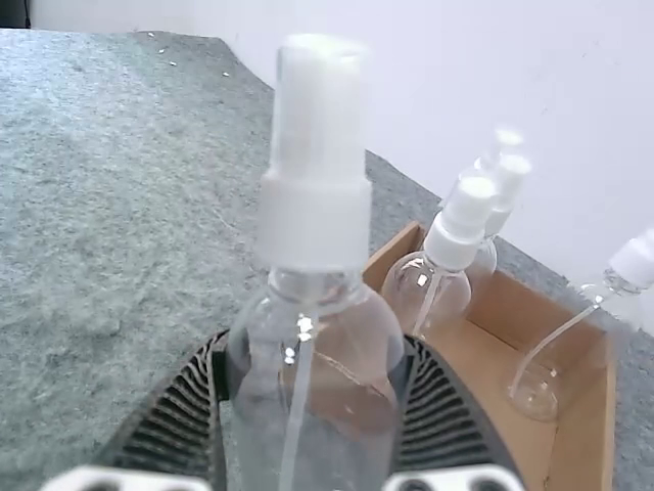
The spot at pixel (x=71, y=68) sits 484 millimetres from the camera.
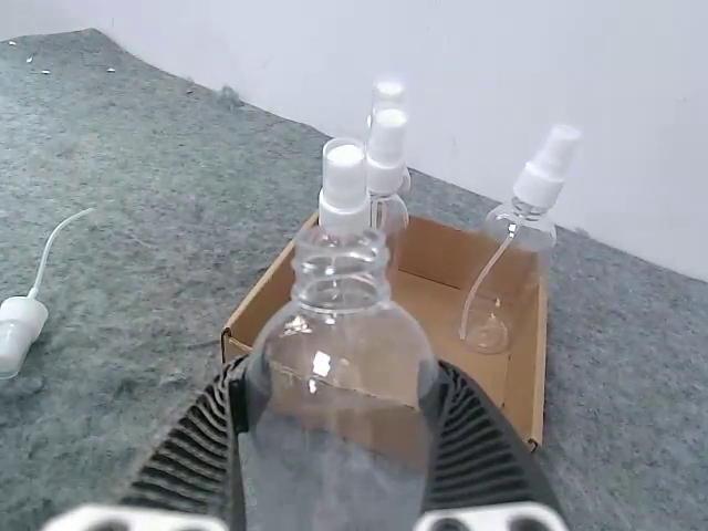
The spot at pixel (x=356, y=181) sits 202 millimetres from the camera.
